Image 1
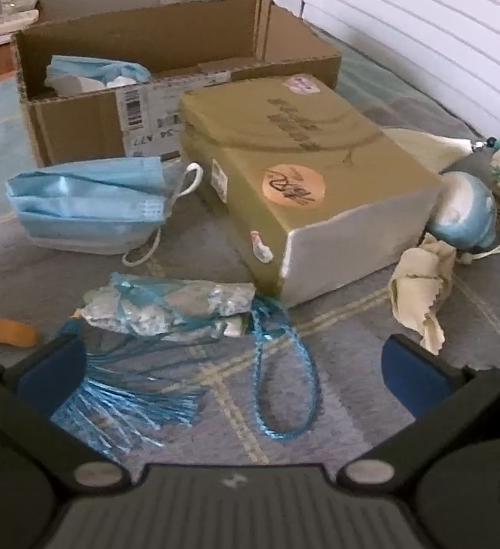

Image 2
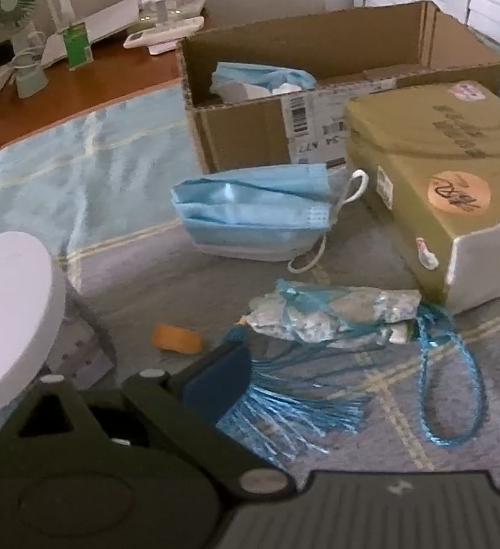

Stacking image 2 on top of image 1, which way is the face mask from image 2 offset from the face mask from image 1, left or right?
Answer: right
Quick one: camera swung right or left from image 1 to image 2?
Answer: left
